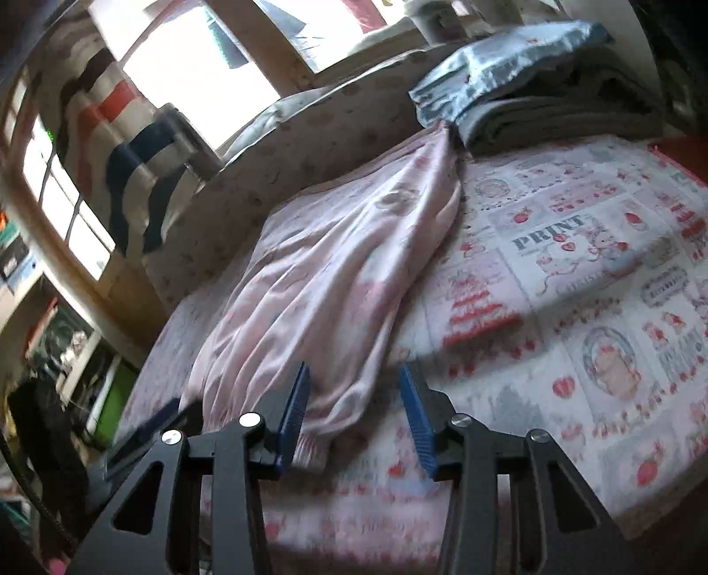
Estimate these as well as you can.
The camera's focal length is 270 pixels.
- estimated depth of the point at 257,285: 0.25 m.
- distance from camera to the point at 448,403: 0.09 m.
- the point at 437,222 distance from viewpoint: 0.18 m.
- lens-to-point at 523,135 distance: 0.20 m.
